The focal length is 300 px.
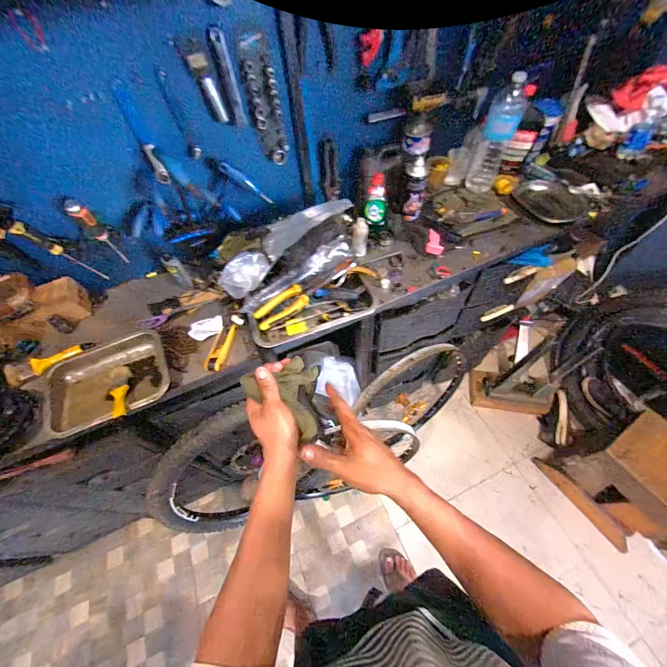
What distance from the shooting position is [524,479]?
1338 millimetres

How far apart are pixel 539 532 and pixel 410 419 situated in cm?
75.5

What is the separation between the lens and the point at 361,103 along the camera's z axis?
2.540 ft

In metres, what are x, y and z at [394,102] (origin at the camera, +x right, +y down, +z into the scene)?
(0.160, -0.602, 0.786)

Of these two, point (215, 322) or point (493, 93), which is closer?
point (215, 322)

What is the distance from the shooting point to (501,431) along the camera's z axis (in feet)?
4.573

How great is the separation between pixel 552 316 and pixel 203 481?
1774 millimetres

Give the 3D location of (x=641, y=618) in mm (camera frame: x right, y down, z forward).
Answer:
(1099, 1018, 1075)

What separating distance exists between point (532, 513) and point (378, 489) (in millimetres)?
1352

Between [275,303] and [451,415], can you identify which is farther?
[451,415]

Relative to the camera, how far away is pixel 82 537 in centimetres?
125.1

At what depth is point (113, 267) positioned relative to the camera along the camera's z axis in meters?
0.828

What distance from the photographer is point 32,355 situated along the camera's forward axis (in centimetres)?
77.0

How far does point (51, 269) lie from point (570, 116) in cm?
159.4

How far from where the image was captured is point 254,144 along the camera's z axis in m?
0.726

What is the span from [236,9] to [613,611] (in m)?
2.108

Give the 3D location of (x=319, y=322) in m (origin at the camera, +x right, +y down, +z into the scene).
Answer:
(-0.033, -0.026, 0.691)

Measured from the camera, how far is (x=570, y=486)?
1.270 m

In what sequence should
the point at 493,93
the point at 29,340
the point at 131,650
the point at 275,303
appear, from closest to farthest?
1. the point at 275,303
2. the point at 29,340
3. the point at 493,93
4. the point at 131,650

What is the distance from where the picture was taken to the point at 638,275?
121.7 centimetres

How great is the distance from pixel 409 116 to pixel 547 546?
1.695 m

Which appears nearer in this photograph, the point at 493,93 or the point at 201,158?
the point at 201,158

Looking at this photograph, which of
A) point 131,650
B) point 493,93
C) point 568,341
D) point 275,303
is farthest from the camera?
point 568,341
